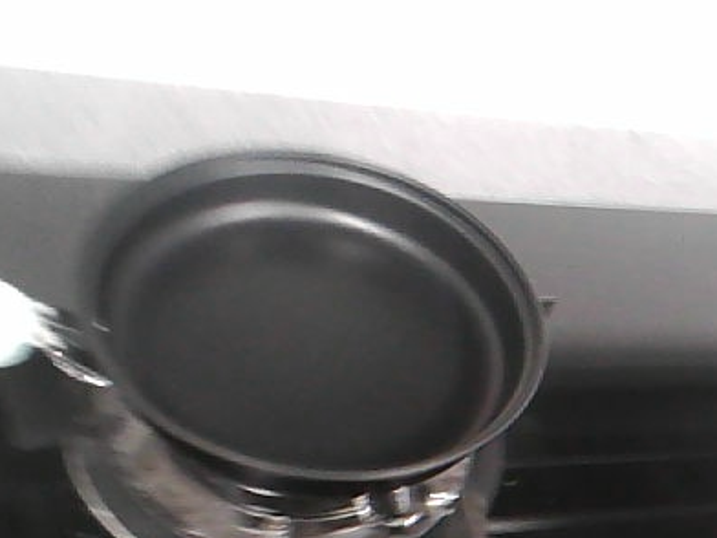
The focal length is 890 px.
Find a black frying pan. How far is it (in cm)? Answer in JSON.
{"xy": [306, 315], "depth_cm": 34.7}
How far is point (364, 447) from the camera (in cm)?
30.6
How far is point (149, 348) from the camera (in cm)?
30.7
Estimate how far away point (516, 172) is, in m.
0.576
